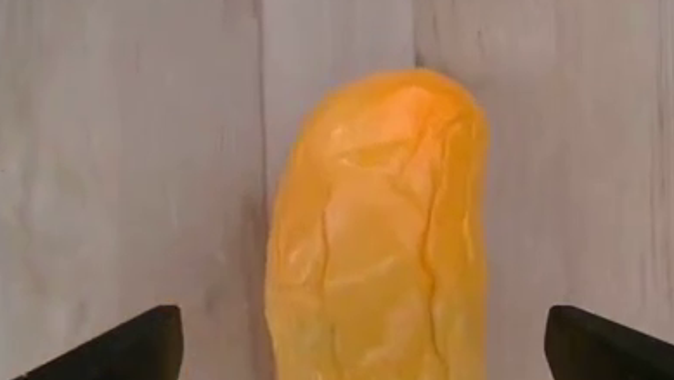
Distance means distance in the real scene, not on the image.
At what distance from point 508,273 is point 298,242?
0.085 m

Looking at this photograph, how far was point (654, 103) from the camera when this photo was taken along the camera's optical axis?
19.2 cm

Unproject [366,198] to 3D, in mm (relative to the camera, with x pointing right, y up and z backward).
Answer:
(6, -2, -124)

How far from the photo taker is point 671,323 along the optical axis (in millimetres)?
187

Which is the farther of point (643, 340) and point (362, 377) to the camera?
point (362, 377)

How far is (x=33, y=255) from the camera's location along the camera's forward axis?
158 mm

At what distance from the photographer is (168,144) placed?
16.6 centimetres

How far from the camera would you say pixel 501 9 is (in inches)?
7.31

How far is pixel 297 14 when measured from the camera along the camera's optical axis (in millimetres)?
175

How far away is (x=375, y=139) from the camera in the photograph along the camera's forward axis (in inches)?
5.01

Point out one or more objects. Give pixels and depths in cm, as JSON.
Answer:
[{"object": "yellow-orange oblong fruit", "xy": [378, 375], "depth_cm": 12.2}]

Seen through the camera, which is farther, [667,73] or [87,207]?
[667,73]

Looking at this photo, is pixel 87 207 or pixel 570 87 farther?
pixel 570 87

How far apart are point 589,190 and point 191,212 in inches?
5.03

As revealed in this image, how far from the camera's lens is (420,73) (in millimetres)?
136

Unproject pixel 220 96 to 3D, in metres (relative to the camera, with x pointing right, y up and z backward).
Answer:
(-0.035, 0.028, -0.170)

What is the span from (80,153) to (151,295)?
0.152ft

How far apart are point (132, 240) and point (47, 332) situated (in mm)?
36
